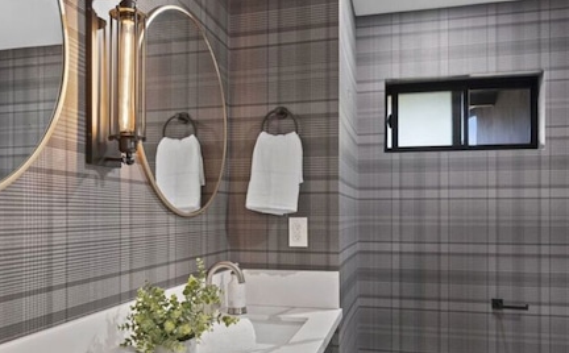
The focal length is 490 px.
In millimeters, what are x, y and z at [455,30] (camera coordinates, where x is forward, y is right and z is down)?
(2935, 996, -845)

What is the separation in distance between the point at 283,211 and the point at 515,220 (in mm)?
1499

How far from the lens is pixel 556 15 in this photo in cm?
280

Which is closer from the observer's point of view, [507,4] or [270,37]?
[270,37]

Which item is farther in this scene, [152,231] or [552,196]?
[552,196]

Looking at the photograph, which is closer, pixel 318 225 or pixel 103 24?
pixel 103 24

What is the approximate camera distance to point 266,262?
7.04 ft

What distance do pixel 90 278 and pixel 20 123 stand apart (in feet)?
1.39

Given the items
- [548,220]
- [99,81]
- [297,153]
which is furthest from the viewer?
[548,220]

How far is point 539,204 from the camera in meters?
2.76

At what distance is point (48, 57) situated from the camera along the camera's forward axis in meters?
1.11

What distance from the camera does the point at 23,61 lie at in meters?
1.04

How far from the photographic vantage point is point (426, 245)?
2889 millimetres

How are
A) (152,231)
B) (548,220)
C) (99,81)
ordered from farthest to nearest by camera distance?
(548,220) → (152,231) → (99,81)

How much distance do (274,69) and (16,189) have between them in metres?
1.40

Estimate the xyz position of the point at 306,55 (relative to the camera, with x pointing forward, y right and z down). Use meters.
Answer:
(2.18, 0.09, -0.52)

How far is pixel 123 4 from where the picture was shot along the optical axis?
126 centimetres

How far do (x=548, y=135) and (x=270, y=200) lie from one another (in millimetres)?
1733

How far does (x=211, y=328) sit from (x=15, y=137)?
0.70 meters

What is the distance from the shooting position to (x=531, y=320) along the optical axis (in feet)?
8.95

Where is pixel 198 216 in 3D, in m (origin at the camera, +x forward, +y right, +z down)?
(1.88, -0.33, 0.15)

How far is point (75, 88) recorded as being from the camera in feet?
3.96

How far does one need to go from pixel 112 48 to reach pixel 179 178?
0.54 metres
